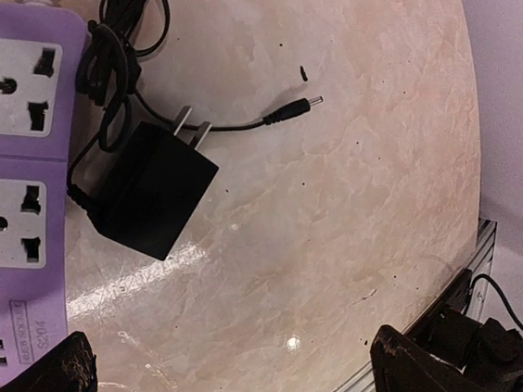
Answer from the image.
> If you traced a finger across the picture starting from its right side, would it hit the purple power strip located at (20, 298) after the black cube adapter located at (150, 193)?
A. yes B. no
A
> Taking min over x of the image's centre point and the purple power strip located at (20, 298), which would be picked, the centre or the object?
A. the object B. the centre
A
